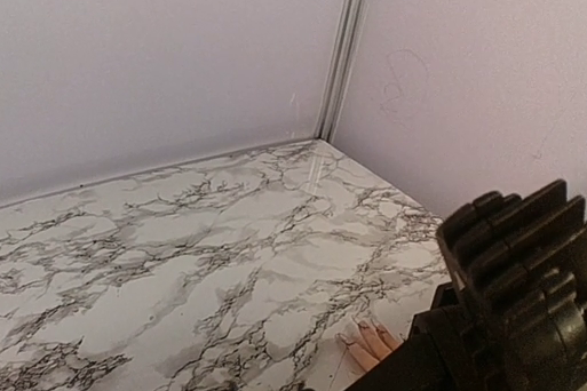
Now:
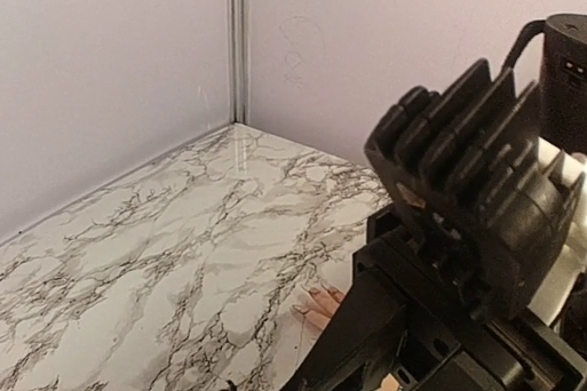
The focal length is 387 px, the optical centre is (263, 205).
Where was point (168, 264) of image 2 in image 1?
[224, 259]
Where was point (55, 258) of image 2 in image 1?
[111, 221]
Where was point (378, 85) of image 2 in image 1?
[469, 137]
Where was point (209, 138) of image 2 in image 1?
[291, 147]
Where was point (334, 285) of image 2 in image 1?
[384, 324]
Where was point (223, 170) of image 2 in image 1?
[299, 182]
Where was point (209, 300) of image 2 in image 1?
[257, 305]
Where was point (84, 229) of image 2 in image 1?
[147, 200]
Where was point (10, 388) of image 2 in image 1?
[30, 334]
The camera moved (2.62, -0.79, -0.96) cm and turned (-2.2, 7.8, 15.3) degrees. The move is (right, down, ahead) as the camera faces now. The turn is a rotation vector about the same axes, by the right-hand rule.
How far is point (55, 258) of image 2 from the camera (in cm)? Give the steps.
Match in image 1: (111, 221)
Lens distortion: too large to triangulate
Depth by eye: about 48.9 cm
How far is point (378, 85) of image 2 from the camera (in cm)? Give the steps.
Match in image 1: (469, 137)
Lens distortion: too large to triangulate
Depth by eye: about 66.1 cm
